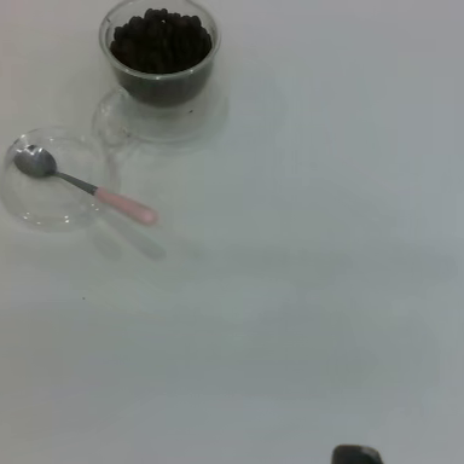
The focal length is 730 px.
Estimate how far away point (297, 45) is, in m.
0.627
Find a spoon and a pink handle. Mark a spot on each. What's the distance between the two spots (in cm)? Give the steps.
Spoon: at (34, 160), depth ≈ 55.3 cm
Pink handle: at (123, 204), depth ≈ 54.1 cm
Offset in the image plane ≈ 7.7 cm
Depth offset = 55.3 − 54.1 = 1.2 cm
Distance = √(offset in the image plane² + depth offset²) = √(7.7² + 1.2²) = 7.8 cm
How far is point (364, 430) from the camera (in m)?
0.469
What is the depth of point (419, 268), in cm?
52.8
